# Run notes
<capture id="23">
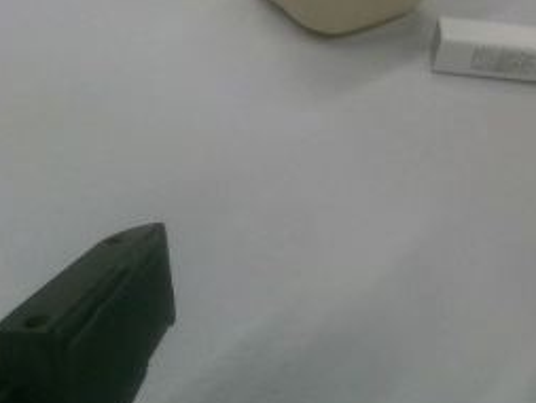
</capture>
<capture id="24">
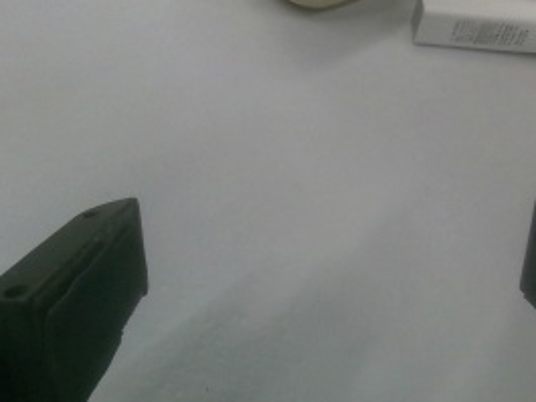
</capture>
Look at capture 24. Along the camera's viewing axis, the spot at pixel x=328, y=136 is 17.6 centimetres out.
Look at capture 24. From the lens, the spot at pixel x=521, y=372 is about 12.7 centimetres away.
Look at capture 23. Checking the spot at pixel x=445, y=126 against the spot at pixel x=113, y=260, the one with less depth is the spot at pixel x=113, y=260.
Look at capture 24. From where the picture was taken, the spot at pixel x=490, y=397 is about 12.3 centimetres away.
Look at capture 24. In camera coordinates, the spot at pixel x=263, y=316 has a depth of 13.4 centimetres.
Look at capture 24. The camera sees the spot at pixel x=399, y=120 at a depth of 18.3 centimetres.
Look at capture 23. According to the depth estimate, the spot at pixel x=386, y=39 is 23.3 centimetres from the camera.
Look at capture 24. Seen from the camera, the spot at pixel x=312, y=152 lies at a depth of 17.1 centimetres.
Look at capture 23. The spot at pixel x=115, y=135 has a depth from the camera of 19.0 centimetres.
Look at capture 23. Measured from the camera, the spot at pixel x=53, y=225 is 16.4 centimetres away.
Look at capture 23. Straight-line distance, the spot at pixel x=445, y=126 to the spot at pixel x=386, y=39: 6.6 centimetres.
